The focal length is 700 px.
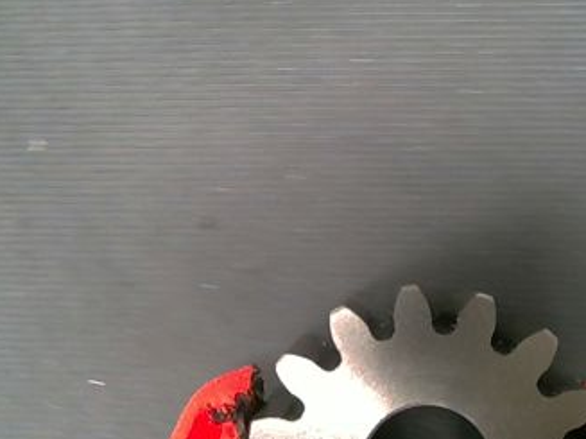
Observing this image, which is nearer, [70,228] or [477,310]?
[477,310]

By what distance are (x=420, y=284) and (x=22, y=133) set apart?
0.211 feet

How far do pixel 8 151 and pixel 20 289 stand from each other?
21 mm

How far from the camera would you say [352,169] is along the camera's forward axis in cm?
10.3

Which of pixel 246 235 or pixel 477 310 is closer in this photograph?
pixel 477 310

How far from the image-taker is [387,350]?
8.0 cm

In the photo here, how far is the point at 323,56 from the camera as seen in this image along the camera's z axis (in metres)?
0.105

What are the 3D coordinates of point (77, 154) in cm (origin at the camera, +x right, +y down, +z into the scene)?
(-3.2, -1.0, 10.8)

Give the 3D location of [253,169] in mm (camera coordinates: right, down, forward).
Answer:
(-6, -7, 105)

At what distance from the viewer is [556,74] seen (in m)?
0.100

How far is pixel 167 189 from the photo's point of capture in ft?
0.348

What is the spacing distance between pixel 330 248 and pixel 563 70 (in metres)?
0.043

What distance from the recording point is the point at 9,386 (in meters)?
0.107

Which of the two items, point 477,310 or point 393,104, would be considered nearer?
point 477,310

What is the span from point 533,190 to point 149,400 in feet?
0.211

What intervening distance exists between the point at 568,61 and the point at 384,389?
57 mm

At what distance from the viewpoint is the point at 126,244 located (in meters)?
0.106

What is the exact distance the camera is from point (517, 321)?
0.098 metres

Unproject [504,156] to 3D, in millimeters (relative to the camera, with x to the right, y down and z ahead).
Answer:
(31, -9, 100)

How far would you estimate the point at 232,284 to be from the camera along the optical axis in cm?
10.4
